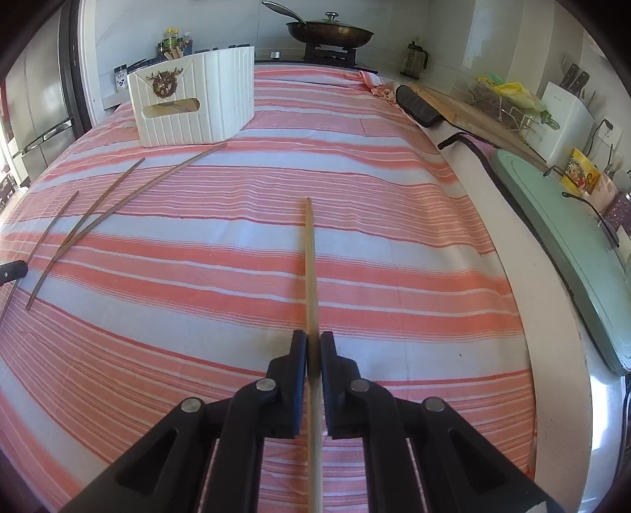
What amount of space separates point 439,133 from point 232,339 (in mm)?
359

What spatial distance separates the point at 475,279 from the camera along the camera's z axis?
6.09 inches

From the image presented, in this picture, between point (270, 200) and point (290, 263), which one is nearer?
point (290, 263)

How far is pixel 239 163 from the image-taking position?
0.229 metres

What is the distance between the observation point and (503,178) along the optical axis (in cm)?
14.8

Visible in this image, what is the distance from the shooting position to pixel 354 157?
24.8 centimetres

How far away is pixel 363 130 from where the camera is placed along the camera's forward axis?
0.300 metres

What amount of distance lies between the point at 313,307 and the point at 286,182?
13.0cm

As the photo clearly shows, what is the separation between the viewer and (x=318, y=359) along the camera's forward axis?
0.384 ft

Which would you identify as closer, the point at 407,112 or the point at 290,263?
the point at 290,263

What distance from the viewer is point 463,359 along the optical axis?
0.402 ft

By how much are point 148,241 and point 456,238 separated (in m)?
0.255

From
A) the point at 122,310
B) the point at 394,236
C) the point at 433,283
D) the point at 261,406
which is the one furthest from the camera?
the point at 394,236

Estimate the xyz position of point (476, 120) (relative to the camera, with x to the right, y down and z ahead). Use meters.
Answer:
(0.258, -0.237, 0.254)

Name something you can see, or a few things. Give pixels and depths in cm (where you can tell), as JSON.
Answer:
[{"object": "knife block", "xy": [566, 115]}, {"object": "wooden board", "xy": [469, 110], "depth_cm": 30.5}, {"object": "wok", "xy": [329, 33]}, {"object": "green tray", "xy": [559, 236]}, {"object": "paler chopstick", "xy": [310, 260], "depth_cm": 15.8}]

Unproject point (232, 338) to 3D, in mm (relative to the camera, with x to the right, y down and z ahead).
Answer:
(-44, 36, 126)

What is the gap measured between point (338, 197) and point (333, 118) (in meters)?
0.211

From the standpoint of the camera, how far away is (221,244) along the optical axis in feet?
0.537
